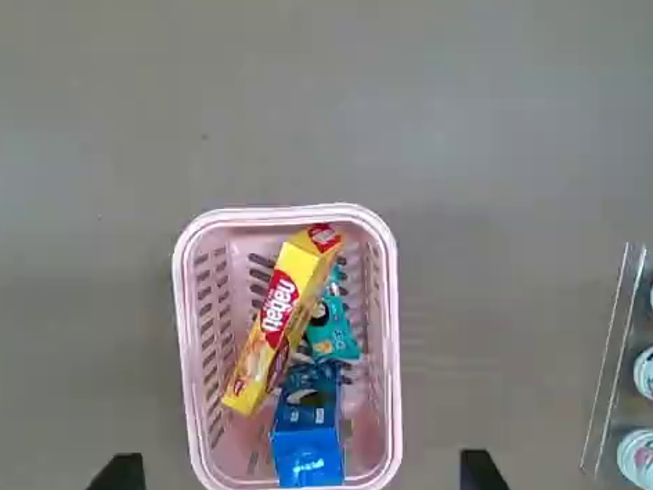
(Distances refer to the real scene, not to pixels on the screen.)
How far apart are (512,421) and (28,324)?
601mm

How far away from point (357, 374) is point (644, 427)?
0.362 meters

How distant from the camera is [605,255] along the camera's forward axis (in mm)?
623

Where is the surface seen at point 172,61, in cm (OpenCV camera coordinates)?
(-17.3, -20.6, 61.2)

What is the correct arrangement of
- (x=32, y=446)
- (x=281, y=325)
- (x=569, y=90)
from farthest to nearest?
(x=32, y=446), (x=569, y=90), (x=281, y=325)

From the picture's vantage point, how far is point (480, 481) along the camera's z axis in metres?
0.117

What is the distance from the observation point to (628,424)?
64.3cm

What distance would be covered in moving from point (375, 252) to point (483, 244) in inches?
7.13

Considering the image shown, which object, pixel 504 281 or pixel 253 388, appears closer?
pixel 253 388

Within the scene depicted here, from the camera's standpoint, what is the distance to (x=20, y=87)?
618mm

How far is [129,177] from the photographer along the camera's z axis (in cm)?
62.5

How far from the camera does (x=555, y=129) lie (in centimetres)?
61.0

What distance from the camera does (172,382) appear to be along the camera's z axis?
2.128 feet

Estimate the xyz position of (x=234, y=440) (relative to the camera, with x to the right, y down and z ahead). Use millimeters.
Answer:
(-99, 211, 571)

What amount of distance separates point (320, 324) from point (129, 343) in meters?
0.237

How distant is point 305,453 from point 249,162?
32.6 cm

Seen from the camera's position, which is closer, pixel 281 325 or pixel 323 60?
pixel 281 325

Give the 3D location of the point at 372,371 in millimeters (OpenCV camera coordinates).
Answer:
(52, 141, 591)

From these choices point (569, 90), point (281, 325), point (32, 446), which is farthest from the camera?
point (32, 446)

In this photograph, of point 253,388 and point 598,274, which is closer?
point 253,388

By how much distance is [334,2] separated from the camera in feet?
1.975

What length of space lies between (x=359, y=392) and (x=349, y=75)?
37.2 cm

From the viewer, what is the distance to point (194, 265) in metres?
0.500
